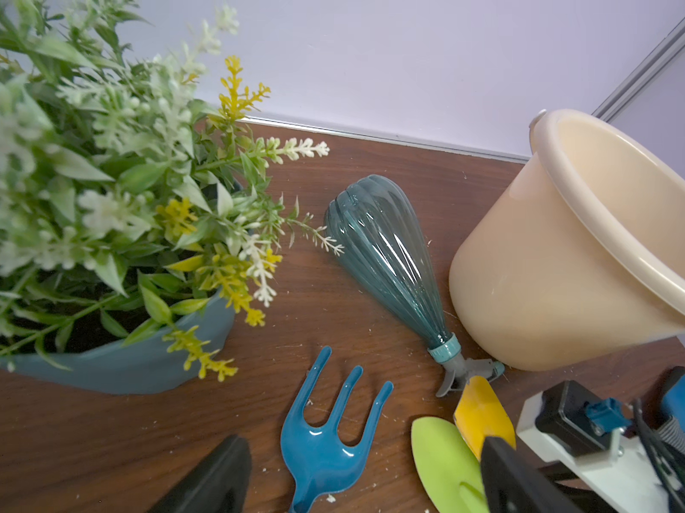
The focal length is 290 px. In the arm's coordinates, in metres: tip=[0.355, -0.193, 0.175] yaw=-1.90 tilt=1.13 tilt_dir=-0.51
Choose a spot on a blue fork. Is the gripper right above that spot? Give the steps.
Blue fork: at (325, 465)
Going straight down, the gripper lands at: (289, 472)
Gap right in the image ≈ 0.026 m
Gap up in the image ≈ 0.005 m
Image right, in the arm's axes = (cos(yaw), sin(yaw)) = (cos(-1.90), sin(-1.90)) = (-0.323, -0.946)
Image up, in the arm's axes = (-sin(yaw), cos(yaw)) = (0.946, -0.323)
Move = gap right · image right + gap up · image up = 0.026 · (-0.323, -0.946) + 0.005 · (0.946, -0.323) = (-0.004, -0.026) m
New position = tip + move = (0.355, -0.193) + (-0.004, -0.026) = (0.351, -0.219) m
Distance to move = √((-0.004)² + (-0.026)²) = 0.026 m
Lined up (within 0.02 m)? 0.026 ≥ 0.02, so no
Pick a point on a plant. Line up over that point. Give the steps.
Plant: at (108, 218)
Going straight down, the gripper lands at: (289, 472)
Gap right in the image ≈ -0.086 m
Gap up in the image ≈ 0.049 m
Image right, in the arm's axes = (cos(yaw), sin(yaw)) = (cos(-1.90), sin(-1.90)) = (-0.323, -0.946)
Image up, in the arm's axes = (-sin(yaw), cos(yaw)) = (0.946, -0.323)
Move = gap right · image right + gap up · image up = -0.086 · (-0.323, -0.946) + 0.049 · (0.946, -0.323) = (0.074, 0.066) m
New position = tip + move = (0.355, -0.193) + (0.074, 0.066) = (0.429, -0.127) m
Distance to move = √(0.074² + 0.066²) = 0.099 m
Lined up already (within 0.02 m)? 0.099 ≥ 0.02, so no
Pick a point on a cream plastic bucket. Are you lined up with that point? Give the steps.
Cream plastic bucket: at (599, 262)
Going straight down, the gripper lands at: (289, 472)
Gap right in the image ≈ 0.165 m
Gap up in the image ≈ 0.104 m
Image right, in the arm's axes = (cos(yaw), sin(yaw)) = (cos(-1.90), sin(-1.90)) = (-0.323, -0.946)
Image up, in the arm's axes = (-sin(yaw), cos(yaw)) = (0.946, -0.323)
Move = gap right · image right + gap up · image up = 0.165 · (-0.323, -0.946) + 0.104 · (0.946, -0.323) = (0.045, -0.190) m
New position = tip + move = (0.355, -0.193) + (0.045, -0.190) = (0.400, -0.383) m
Distance to move = √(0.045² + (-0.190)²) = 0.195 m
Lined up (within 0.02 m)? 0.195 ≥ 0.02, so no
